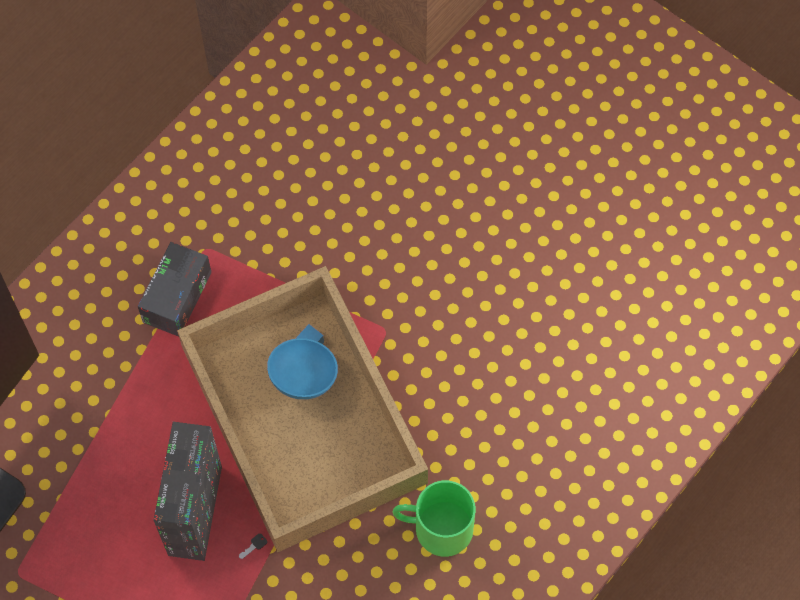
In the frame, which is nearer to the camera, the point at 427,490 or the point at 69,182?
the point at 427,490

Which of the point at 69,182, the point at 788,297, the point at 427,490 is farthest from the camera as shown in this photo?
the point at 69,182

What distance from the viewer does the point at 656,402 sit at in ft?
10.52

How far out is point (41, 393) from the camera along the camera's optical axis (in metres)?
3.22

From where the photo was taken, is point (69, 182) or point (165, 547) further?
point (69, 182)

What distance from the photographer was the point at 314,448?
124.95 inches

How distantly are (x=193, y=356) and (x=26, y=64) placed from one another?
4.406 feet

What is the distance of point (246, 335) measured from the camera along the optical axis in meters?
3.25

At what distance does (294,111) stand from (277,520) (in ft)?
2.38

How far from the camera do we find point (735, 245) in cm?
331.3

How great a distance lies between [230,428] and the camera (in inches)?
122.50

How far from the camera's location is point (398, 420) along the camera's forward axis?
10.221 feet

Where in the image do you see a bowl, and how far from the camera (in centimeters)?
[302, 368], 319.9 centimeters

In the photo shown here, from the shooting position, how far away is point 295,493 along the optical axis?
314.5 centimetres

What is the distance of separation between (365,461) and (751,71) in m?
0.97

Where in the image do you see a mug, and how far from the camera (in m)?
(442,517), 3.130 m

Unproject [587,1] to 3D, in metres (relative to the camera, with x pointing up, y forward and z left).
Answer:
(0.523, 3.495, -0.328)

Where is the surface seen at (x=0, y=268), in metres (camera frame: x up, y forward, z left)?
(0.064, 4.083, 0.817)

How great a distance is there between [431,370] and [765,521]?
969 mm
